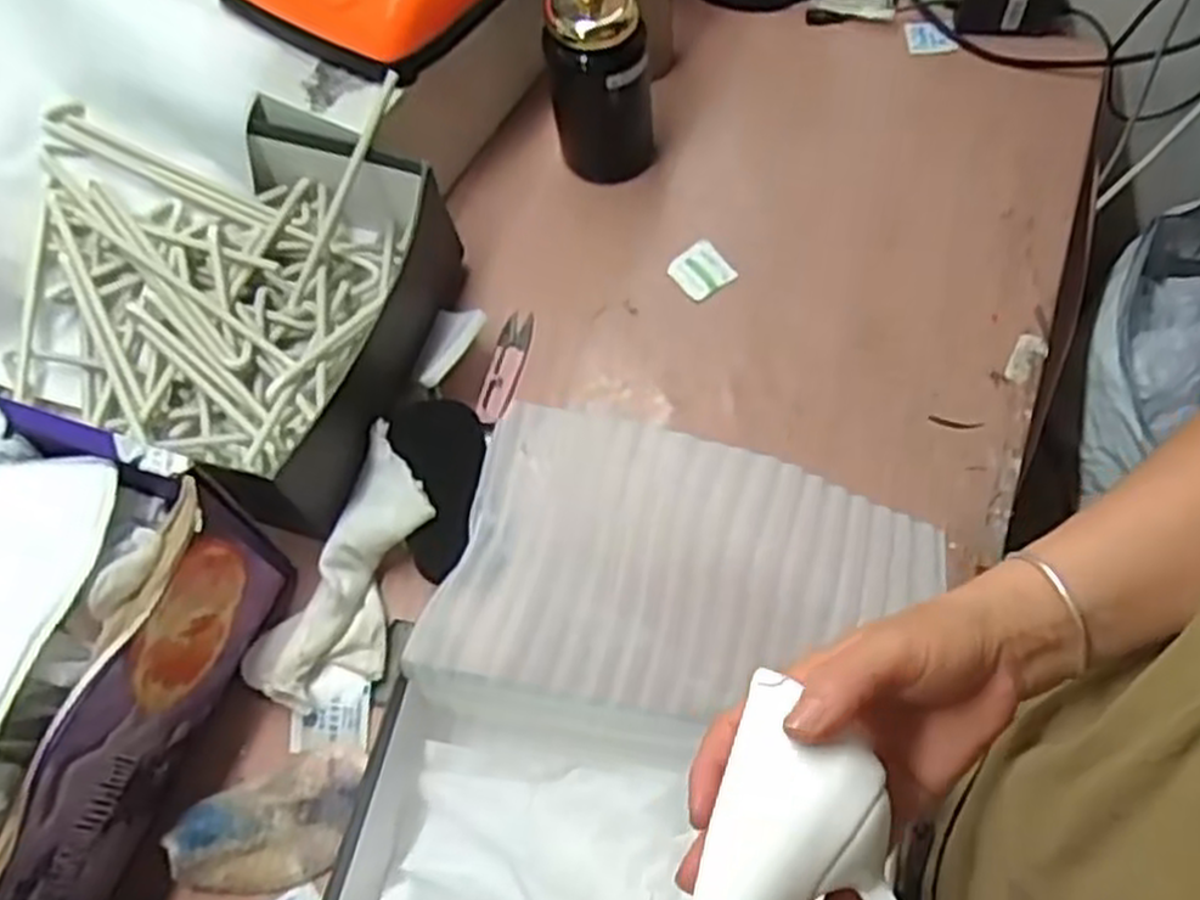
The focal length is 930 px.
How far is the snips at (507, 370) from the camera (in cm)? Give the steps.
Edges: (525, 314), (485, 426)
True size ≈ 9.0 cm
Apparent size = √((525 − 485)² + (426 − 314)²) = 119 px
Depth = focal length × true size / apparent size = 930 × 9.0 / 119 = 70.3 cm
